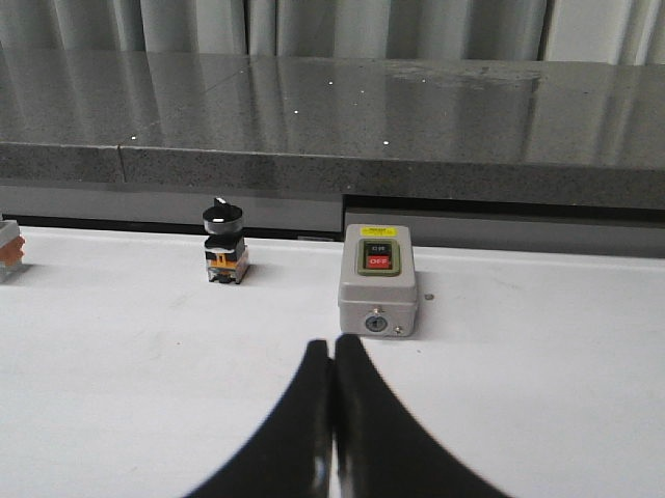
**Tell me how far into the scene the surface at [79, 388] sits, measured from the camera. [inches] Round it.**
It's roughly 14 inches from the lens.

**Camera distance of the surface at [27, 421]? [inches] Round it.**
13 inches.

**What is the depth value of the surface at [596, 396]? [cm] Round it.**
Its depth is about 35 centimetres.

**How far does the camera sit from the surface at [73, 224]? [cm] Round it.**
I'd say 57 centimetres.

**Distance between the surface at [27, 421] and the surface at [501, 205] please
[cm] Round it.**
43 centimetres or so.

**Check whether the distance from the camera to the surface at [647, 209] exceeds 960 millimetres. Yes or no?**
No.

